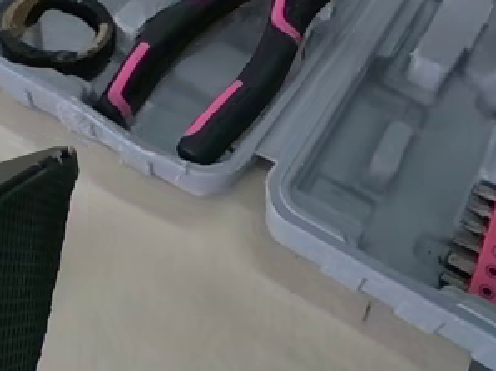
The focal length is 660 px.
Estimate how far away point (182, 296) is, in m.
0.201
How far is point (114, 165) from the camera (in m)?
0.228
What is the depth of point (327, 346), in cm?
19.6
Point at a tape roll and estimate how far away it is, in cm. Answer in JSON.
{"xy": [17, 32], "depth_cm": 24.5}
